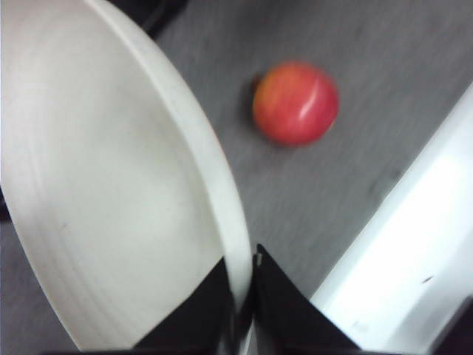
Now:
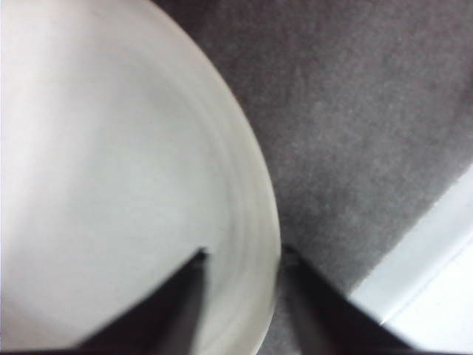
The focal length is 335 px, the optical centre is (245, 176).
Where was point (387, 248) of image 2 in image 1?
[347, 244]
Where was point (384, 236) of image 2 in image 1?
[346, 239]
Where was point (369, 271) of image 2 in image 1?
[341, 254]
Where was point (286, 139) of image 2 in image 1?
[313, 201]
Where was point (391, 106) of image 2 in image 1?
[347, 193]
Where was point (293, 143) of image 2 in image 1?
[315, 203]
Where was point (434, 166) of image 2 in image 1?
[361, 214]
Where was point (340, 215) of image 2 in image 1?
[330, 231]
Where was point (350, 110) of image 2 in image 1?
[334, 193]
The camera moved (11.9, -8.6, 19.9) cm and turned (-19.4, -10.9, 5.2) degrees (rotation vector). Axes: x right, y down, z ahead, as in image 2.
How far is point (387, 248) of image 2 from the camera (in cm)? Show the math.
Match in image 1: (347, 244)
Lens distortion: small
With the camera's turn undone = (347, 244) rotated by (19.4, 10.9, -5.2) degrees = (422, 117)
Parallax in y = 117 - 248 = -131 px
Pixels from centre = 117 - 176 = -59 px
Depth = (focal length × move down - pixels from centre × move ahead) / parallax = (335 × (-8.6) - (-59) × 19.9) / (-131) = (-2881 - (-1174.1)) / (-131) = -1706.9 / (-131) = 13.0 cm
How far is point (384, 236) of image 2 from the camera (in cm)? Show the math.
Match in image 1: (346, 239)
Lens distortion: small
With the camera's turn undone = (346, 239) rotated by (19.4, 10.9, -5.2) degrees = (421, 111)
Parallax in y = 111 - 236 = -125 px
Pixels from centre = 111 - 176 = -65 px
Depth = (focal length × move down - pixels from centre × move ahead) / parallax = (335 × (-8.6) - (-65) × 19.9) / (-125) = (-2881 - (-1293.5)) / (-125) = -1587.5 / (-125) = 12.7 cm
